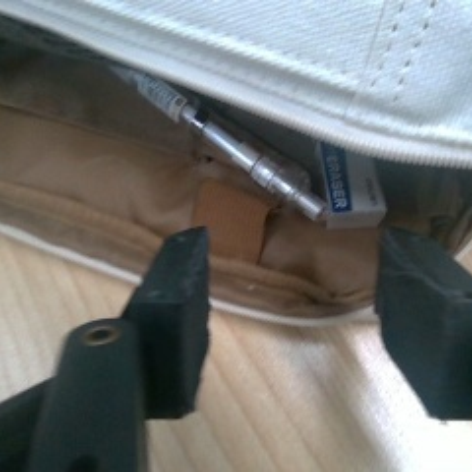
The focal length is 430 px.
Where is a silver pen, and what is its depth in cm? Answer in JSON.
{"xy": [282, 181], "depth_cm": 14.3}
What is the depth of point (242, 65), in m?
0.10
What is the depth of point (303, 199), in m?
0.14
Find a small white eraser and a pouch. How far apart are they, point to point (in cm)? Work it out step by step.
Small white eraser: at (354, 197), depth: about 13.8 cm
Pouch: at (455, 89), depth: about 8.8 cm
Offset across the image: about 2.0 cm
Depth offset = 13.8 - 8.8 = 5.0 cm
Straight-line distance = sqrt(offset across the image^2 + depth offset^2) = sqrt(2.0^2 + 5.0^2) = 5.4 cm
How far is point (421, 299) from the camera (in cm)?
7.9
